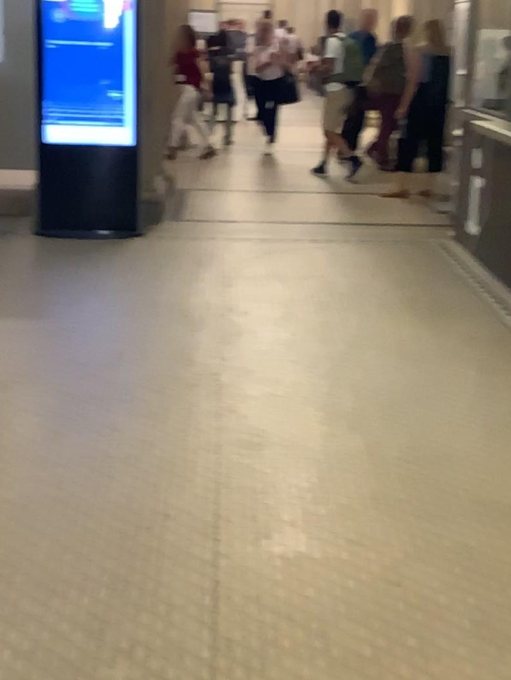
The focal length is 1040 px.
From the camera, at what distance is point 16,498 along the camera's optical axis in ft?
11.1

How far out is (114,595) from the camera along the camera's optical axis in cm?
284

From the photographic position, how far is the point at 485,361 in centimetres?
483

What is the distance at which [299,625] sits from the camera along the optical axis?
8.92 feet

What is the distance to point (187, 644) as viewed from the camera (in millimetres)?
2628

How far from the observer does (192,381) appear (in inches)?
176

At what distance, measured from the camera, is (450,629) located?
2.71 m

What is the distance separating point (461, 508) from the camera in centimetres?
337

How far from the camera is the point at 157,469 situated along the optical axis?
3.60 meters

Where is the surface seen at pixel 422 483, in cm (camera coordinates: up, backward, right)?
(-48, -354, 56)
